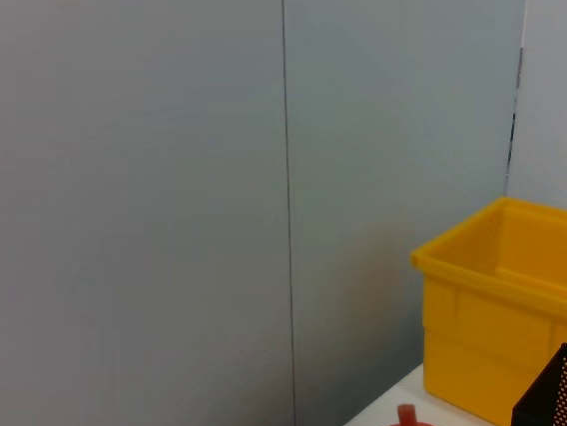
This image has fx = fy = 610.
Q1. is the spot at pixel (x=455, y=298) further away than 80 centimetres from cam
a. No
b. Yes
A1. a.

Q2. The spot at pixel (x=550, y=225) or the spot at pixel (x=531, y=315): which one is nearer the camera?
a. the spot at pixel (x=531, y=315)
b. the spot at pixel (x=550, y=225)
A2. a.

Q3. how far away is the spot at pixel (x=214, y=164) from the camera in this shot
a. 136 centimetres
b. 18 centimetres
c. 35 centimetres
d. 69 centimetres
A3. c.

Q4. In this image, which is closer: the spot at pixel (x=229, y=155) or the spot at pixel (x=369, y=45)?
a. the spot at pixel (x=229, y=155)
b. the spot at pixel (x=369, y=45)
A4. a.

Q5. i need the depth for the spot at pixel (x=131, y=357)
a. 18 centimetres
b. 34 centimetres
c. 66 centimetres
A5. b.

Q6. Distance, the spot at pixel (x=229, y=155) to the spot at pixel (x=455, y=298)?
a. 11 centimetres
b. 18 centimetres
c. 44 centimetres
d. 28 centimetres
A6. b.

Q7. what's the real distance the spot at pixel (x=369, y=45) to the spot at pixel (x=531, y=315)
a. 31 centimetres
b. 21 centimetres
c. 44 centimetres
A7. b.

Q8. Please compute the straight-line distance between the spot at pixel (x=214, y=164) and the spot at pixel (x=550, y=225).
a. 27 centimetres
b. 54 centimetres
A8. a.

